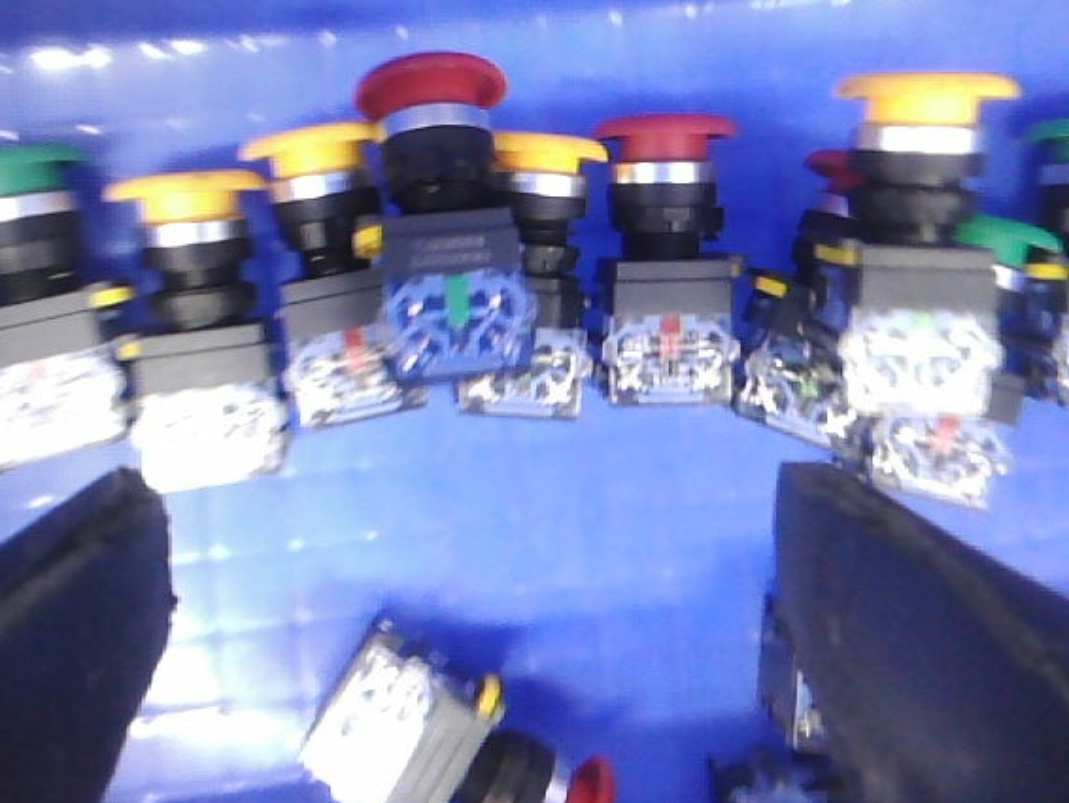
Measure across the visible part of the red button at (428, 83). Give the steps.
Actual size ≈ 3.7 cm
Edges: (356, 92), (504, 75)
Apparent size = √((504 − 356)² + (92 − 75)²) = 149 px
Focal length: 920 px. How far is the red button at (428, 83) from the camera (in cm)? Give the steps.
Depth = focal length × actual size ÷ apparent size = 920 × 3.7 ÷ 149 = 22.8 cm
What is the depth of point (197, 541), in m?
0.265
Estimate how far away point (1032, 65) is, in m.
0.279
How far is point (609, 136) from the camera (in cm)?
25.0
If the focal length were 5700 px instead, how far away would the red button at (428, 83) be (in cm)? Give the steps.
Depth = focal length × actual size ÷ apparent size = 5700 × 3.7 ÷ 149 = 141.5 cm
